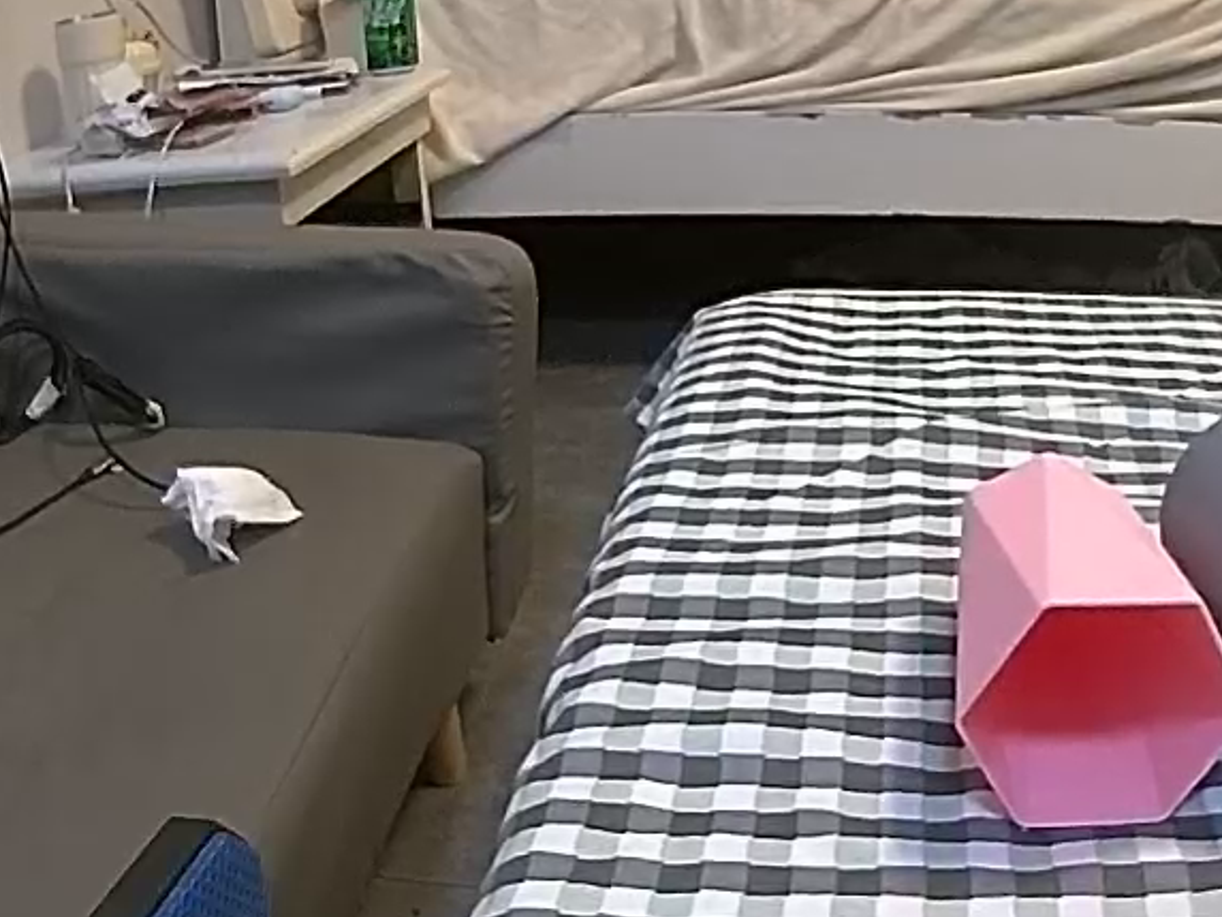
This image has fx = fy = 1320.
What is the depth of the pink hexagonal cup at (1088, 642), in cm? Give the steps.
Physical size ≈ 6.0 cm
Edge pixels: (954, 716), (1192, 586)
Size in pixels = sqrt((1192 - 954)^2 + (716 - 586)^2) = 271 px
Distance = focal length * physical size / size in pixels = 1320 * 6.0 / 271 = 29.2 cm
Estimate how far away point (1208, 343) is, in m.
0.577
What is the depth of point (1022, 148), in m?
1.636
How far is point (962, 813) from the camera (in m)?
0.305
